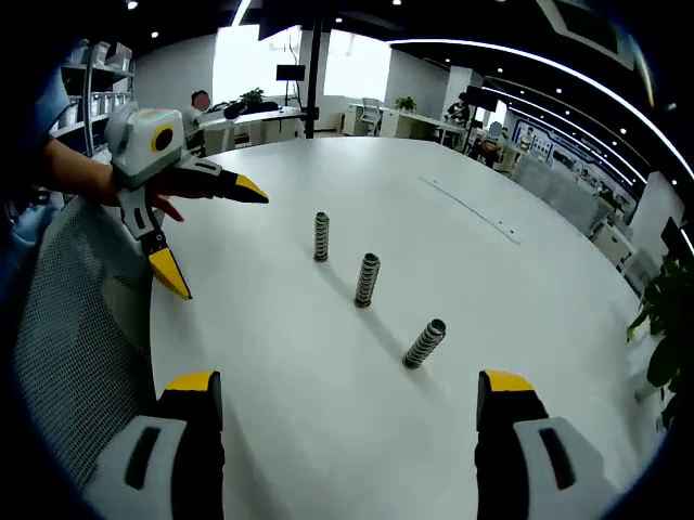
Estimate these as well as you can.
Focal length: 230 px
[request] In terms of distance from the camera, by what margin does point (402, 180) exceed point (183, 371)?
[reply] Roughly 35.5 cm.
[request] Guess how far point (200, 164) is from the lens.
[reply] 20.2 cm or so.
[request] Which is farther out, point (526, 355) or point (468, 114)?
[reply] That's point (468, 114).
